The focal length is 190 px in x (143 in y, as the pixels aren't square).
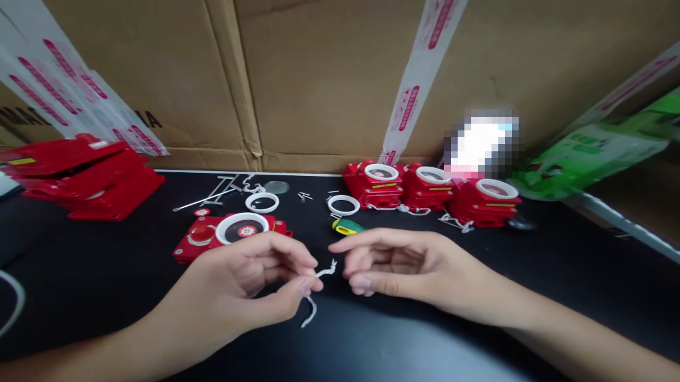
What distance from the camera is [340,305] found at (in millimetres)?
219

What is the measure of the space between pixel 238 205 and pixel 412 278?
267 millimetres

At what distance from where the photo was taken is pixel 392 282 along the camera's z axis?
15.0 centimetres

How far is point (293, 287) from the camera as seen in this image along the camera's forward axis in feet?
0.41

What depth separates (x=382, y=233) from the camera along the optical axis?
175mm

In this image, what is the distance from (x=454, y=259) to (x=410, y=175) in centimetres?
22.1

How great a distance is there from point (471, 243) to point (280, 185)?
0.33m

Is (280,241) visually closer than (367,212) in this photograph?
Yes

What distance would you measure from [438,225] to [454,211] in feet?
0.15

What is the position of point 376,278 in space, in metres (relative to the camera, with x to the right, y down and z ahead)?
(0.028, 0.090, 0.152)

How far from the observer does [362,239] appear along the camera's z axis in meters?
0.17

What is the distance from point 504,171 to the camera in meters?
0.43

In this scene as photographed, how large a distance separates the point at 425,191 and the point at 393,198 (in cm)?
5.0

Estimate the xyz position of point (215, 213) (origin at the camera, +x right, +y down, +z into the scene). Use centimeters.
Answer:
(-18.6, 4.4, 26.1)

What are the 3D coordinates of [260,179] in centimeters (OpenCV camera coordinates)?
(-15.6, -3.0, 36.0)

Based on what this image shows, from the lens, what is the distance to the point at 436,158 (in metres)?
0.42

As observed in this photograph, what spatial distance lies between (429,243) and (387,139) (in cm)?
27.4

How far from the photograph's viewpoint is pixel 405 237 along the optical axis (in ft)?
0.57

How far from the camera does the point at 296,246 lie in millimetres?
143
